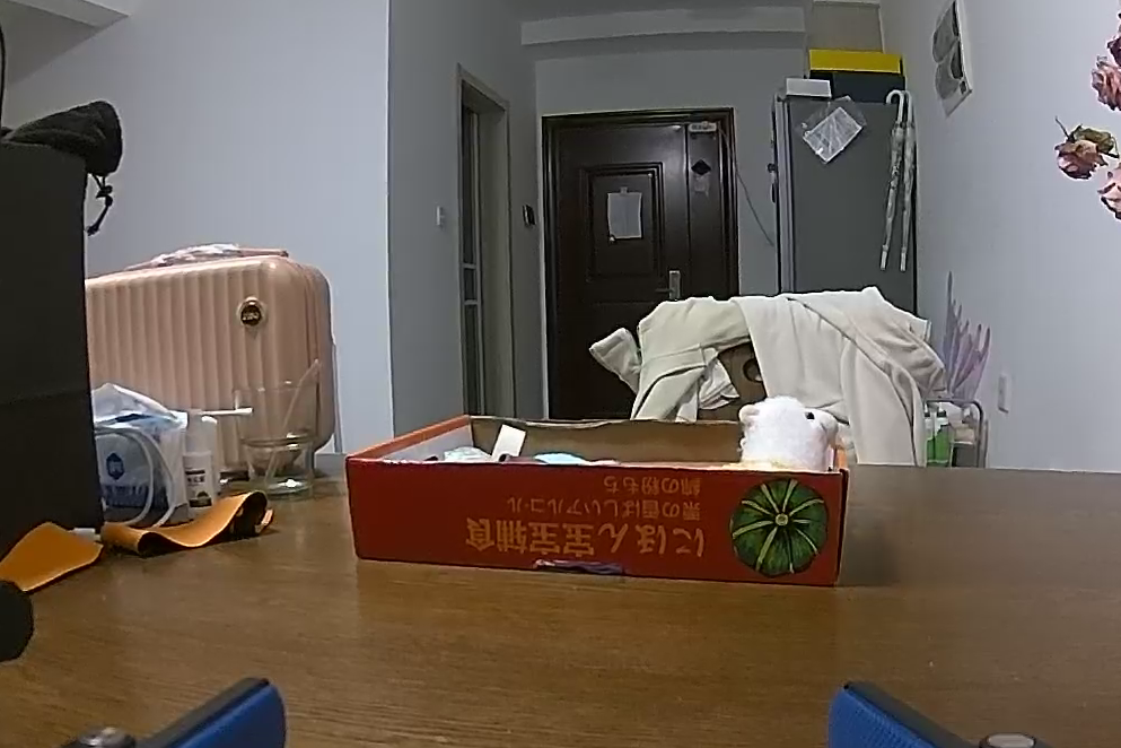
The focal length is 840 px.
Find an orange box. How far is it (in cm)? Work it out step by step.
Position in the image: (673, 509)
Opposite edges: (347, 479), (845, 508)
Size in pixels = √((845 - 347)² + (508 - 479)²) = 499 px
True size ≈ 32.6 cm
Depth = focal length · true size / size in pixels = 840 · 32.6 / 499 = 54.9 cm
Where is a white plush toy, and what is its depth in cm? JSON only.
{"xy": [786, 436], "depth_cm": 53.4}
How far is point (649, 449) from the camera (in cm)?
73.3
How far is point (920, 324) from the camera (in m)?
1.33
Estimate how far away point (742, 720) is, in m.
0.34
